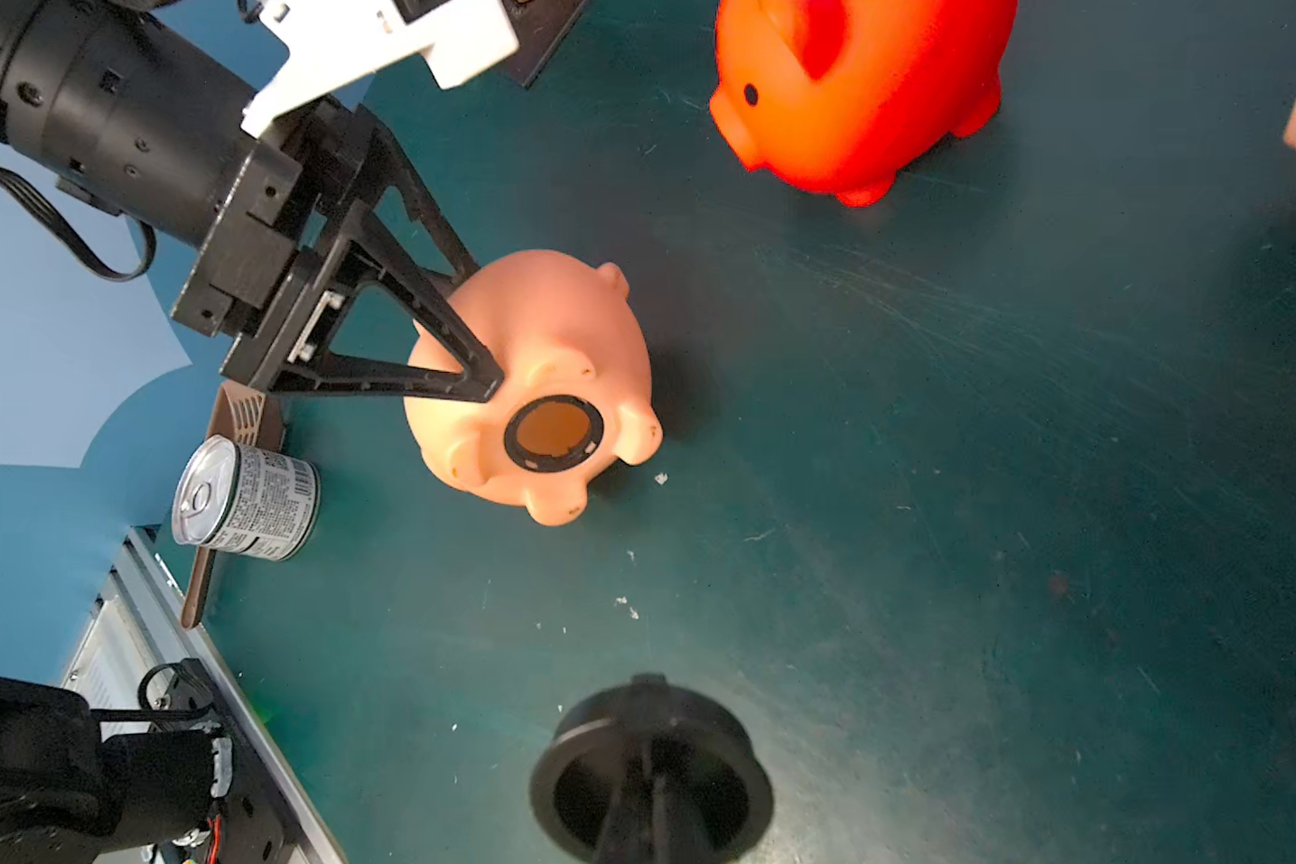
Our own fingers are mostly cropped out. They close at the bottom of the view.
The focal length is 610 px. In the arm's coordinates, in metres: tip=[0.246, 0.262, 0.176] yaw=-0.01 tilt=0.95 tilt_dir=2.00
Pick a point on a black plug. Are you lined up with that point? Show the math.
Black plug: at (579, 798)
Where the gripper would land if lowered vertically: (861, 765)
Offset right in the image ≈ -0.011 m
Offset up in the image ≈ 0.002 m
Image right, in the arm's axes = (cos(yaw), sin(yaw)) = (cos(-0.01), sin(-0.01)) = (1.000, -0.010)
Image up, in the arm's axes = (-sin(yaw), cos(yaw)) = (0.010, 1.000)
Move = offset right × image right + offset up × image up = -0.011 × (1.000, -0.010) + 0.002 × (0.010, 1.000) = (-0.011, 0.002) m
New position = tip + move = (0.246, 0.262) + (-0.011, 0.002) = (0.235, 0.264) m
Length of the move = √((-0.011)² + 0.002²) = 0.011 m
Lined up (within 0.02 m)? 0.011 < 0.02, so yes
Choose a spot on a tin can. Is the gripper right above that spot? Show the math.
Tin can: at (244, 499)
Where the gripper would land if lowered vertically: (861, 765)
Offset right in the image ≈ -0.381 m
Offset up in the image ≈ 0.144 m
Image right, in the arm's axes = (cos(yaw), sin(yaw)) = (cos(-0.01), sin(-0.01)) = (1.000, -0.010)
Image up, in the arm's axes = (-sin(yaw), cos(yaw)) = (0.010, 1.000)
Move = offset right × image right + offset up × image up = -0.381 × (1.000, -0.010) + 0.144 × (0.010, 1.000) = (-0.380, 0.148) m
New position = tip + move = (0.246, 0.262) + (-0.380, 0.148) = (-0.134, 0.410) m
Length of the move = √((-0.380)² + 0.148²) = 0.408 m
Lined up (within 0.02 m)? 0.408 ≥ 0.02, so no
